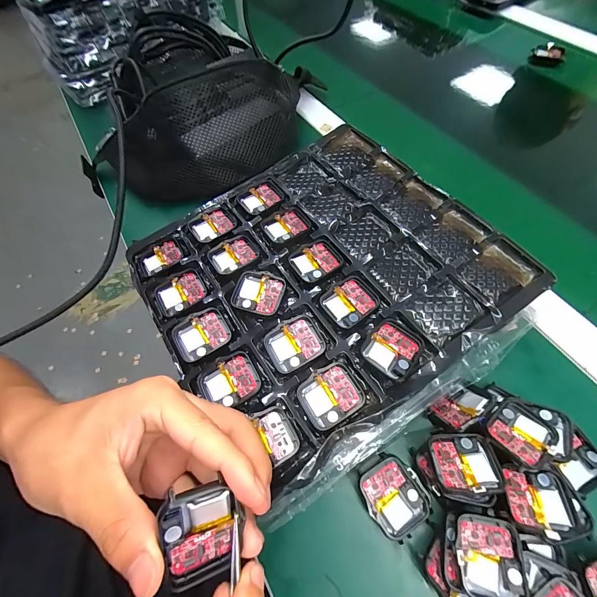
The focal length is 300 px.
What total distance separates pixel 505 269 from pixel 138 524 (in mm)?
298

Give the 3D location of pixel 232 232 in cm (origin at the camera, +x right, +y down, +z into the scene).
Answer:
(-6.3, -6.3, 28.3)

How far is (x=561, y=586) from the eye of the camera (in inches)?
6.90

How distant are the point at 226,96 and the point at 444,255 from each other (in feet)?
0.964

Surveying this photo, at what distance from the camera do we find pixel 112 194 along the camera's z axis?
1.398 feet

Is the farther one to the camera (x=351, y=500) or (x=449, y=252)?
(x=449, y=252)

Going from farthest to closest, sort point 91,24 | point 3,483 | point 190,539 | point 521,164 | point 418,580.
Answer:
point 521,164 → point 91,24 → point 3,483 → point 418,580 → point 190,539

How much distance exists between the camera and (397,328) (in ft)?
0.752

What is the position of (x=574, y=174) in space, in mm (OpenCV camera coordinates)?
(815, -365, 876)

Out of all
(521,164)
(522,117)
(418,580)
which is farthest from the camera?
(521,164)

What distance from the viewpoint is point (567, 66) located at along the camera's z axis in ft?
2.535

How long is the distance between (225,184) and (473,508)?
38.1 cm

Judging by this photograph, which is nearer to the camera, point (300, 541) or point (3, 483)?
point (300, 541)

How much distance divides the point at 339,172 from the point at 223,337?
8.28 inches

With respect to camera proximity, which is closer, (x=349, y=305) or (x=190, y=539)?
(x=190, y=539)

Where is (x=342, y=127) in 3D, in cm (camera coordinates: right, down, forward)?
(5.0, -19.2, 33.4)

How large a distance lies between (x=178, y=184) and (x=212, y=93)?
0.106 meters

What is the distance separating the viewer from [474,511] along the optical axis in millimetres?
194

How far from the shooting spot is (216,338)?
242 millimetres

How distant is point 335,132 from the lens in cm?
33.4

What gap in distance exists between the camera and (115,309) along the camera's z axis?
3.608 feet

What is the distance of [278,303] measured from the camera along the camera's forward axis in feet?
0.802

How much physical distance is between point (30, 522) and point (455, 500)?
357 millimetres
